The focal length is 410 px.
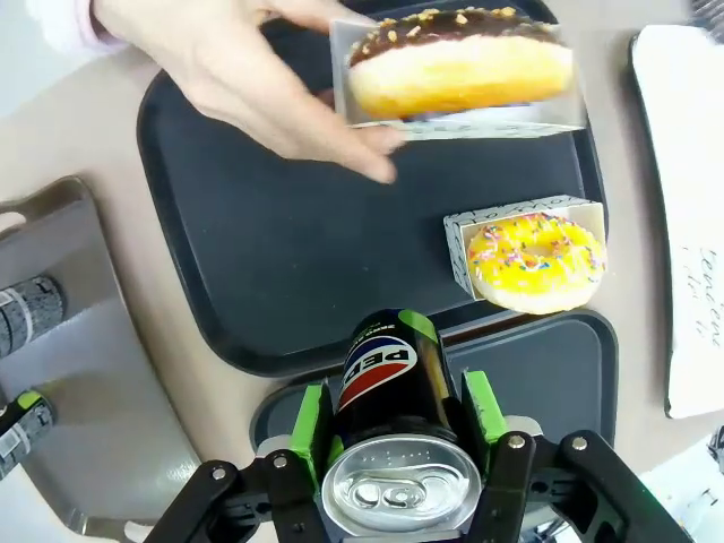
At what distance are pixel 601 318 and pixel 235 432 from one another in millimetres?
345

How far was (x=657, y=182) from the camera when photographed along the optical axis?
0.29m

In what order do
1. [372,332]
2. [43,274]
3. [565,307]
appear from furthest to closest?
1. [43,274]
2. [565,307]
3. [372,332]

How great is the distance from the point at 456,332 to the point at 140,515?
41.7 centimetres

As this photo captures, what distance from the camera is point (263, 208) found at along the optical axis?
29.5 cm

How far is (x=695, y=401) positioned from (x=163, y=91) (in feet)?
1.92

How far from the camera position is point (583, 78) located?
27.3 cm

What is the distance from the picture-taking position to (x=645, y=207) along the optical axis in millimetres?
300

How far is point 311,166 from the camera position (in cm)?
28.8

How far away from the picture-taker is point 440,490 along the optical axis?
3.90 inches

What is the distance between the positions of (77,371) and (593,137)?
1.681 feet

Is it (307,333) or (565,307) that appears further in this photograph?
(307,333)

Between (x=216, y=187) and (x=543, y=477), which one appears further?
(x=216, y=187)

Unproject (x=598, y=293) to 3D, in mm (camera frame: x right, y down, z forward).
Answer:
(209, 15, 320)

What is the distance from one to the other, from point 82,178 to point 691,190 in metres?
0.53

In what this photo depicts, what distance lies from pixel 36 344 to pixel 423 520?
16.22 inches

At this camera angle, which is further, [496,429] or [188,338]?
[188,338]

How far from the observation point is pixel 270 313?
12.44 inches

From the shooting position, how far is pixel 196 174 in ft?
0.94

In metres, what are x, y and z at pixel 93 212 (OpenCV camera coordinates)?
(-0.225, -0.054, 0.290)

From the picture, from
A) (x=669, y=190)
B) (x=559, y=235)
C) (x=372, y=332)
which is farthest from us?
(x=669, y=190)

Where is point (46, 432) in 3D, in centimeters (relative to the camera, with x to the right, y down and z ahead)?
(-33.6, 16.6, 32.2)

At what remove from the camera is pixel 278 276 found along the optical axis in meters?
0.31
